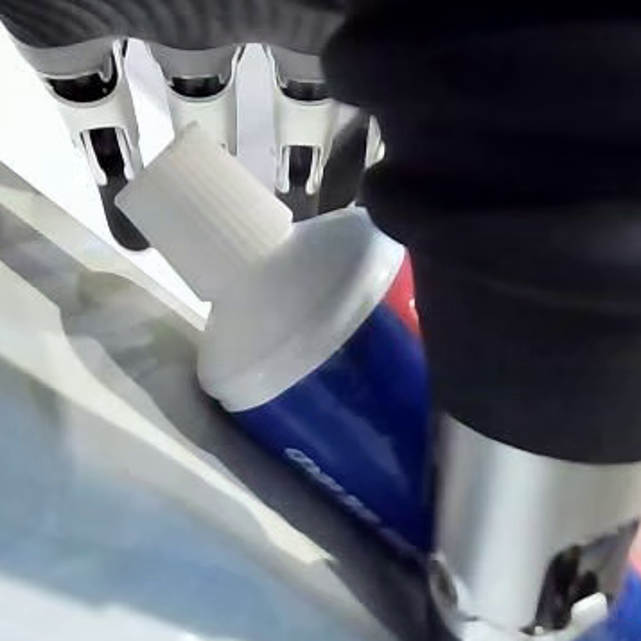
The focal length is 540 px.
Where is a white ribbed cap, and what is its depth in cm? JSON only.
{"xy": [203, 210], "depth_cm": 9.0}
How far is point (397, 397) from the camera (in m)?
0.081
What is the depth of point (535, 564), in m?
0.083
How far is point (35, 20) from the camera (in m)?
0.071
